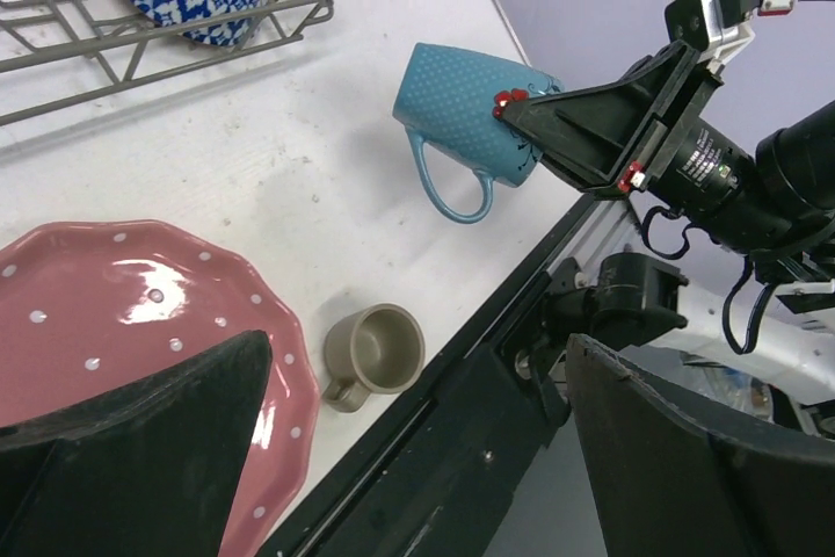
Q1. Which side edge of the image, right or left, would the pink plate at (102,301) reach first if pushed sideways along the shortest route out?
A1. left

Q2. If the robot shifts sideways to the camera's left, does it go away from or toward the blue-white bowl at (225,35)?
A2. toward

